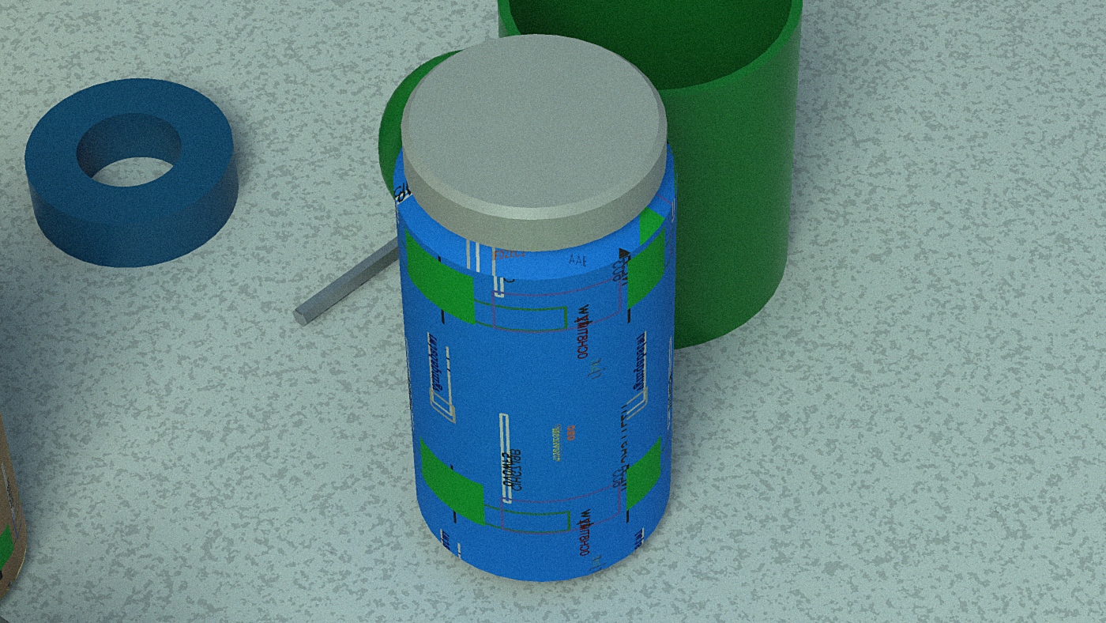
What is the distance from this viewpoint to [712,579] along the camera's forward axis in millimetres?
836

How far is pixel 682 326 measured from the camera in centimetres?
88.6

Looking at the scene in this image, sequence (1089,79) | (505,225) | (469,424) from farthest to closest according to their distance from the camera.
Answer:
(1089,79) → (469,424) → (505,225)

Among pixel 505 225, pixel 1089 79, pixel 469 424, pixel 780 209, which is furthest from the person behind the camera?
pixel 1089 79

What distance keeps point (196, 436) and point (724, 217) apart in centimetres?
16.4

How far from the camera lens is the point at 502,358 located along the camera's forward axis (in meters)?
0.763

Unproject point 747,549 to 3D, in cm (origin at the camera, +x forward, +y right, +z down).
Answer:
(84.3, 5.4, 6.6)

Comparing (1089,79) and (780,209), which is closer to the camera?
(780,209)

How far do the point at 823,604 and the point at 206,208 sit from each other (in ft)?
0.744

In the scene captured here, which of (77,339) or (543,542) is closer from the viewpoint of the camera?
(543,542)

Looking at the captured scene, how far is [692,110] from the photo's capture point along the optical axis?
0.823 meters

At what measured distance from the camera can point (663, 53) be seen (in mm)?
916

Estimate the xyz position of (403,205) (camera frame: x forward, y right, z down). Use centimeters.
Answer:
(75.7, -3.7, -2.6)

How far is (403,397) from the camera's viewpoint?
34.73 inches

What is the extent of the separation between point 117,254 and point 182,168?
0.033 metres

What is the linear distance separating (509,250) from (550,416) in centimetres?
5.9

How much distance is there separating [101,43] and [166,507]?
0.646 feet

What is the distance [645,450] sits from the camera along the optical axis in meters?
0.809

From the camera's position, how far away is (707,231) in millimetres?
860

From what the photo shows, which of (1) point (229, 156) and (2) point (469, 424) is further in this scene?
(1) point (229, 156)

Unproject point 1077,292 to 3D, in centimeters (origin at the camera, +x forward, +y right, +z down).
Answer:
(90.7, 15.6, -0.6)

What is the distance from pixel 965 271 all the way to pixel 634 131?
0.652ft

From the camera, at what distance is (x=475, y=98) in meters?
0.755
